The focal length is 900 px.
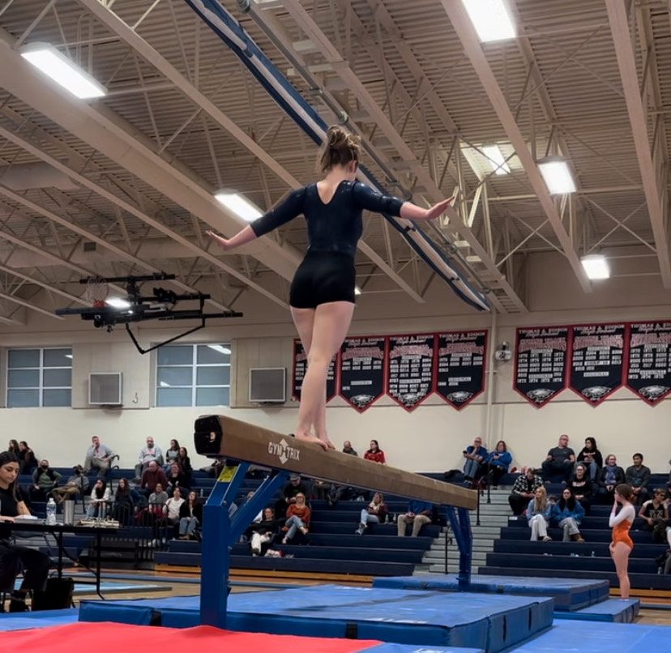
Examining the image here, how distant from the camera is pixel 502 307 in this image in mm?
22547

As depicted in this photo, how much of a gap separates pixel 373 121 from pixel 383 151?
2.72m

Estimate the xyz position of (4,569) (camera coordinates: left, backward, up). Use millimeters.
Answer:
(2583, -7027, -1900)

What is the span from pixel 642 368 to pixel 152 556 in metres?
12.1

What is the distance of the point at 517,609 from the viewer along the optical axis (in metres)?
6.27

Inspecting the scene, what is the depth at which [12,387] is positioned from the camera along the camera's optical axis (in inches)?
1086

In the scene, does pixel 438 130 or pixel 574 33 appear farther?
pixel 438 130

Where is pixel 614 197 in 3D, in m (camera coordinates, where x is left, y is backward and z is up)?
(-5.87, -18.92, 2.72)

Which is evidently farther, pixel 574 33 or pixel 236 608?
pixel 574 33

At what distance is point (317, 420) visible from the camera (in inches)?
221

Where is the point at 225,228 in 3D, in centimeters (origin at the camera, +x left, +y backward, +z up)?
(204, -1672, 183)

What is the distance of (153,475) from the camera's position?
22250mm

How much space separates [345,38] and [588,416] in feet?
44.7

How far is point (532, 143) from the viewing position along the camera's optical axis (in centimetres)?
1301

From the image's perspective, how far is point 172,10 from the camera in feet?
35.6

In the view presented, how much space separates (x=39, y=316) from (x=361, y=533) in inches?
526

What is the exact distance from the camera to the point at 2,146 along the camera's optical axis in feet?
53.6

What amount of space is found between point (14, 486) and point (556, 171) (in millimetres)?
9109

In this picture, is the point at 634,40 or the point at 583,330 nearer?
the point at 634,40

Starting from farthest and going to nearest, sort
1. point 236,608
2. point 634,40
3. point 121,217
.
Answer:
point 121,217, point 634,40, point 236,608

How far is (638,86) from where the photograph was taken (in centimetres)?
1091

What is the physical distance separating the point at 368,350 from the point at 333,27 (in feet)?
45.0

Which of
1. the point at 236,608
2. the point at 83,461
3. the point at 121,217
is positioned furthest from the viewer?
the point at 83,461
